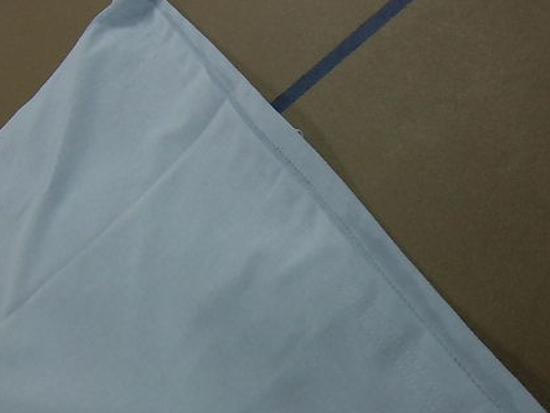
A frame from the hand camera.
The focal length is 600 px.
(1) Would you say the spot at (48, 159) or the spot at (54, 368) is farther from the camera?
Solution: The spot at (48, 159)
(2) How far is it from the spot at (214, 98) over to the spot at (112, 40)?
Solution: 11.7 cm
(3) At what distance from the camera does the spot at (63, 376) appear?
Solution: 33.5 cm
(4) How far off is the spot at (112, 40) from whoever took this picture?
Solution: 42.6 cm
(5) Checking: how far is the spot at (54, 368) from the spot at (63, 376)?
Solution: 0.9 cm
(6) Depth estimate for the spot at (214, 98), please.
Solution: 35.8 cm
